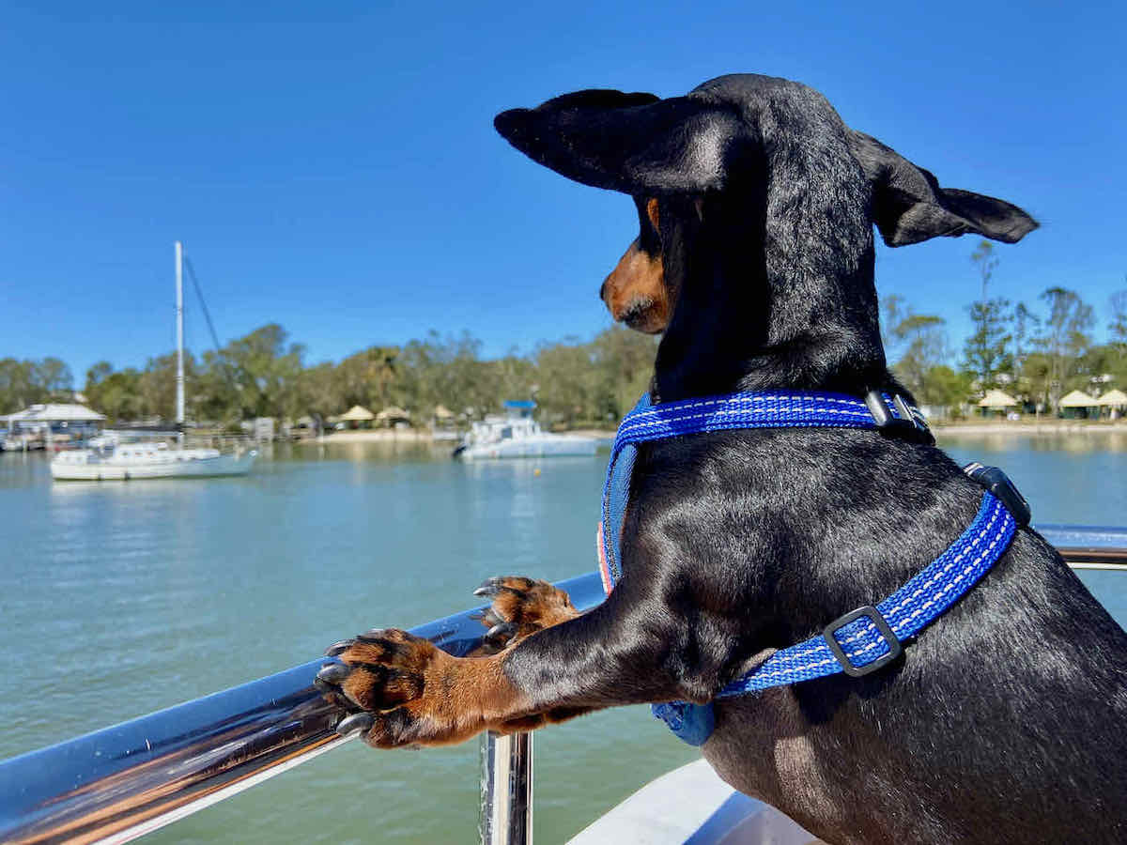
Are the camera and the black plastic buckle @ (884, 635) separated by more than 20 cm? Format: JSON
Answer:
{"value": true}
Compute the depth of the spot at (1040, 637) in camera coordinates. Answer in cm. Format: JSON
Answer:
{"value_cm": 46}
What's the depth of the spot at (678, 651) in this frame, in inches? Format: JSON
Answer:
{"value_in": 19}
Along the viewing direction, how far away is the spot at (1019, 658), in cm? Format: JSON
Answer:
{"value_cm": 46}
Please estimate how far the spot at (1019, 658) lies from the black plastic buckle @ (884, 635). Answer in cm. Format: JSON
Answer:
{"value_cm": 5}
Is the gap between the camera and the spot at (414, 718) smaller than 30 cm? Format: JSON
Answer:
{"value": false}
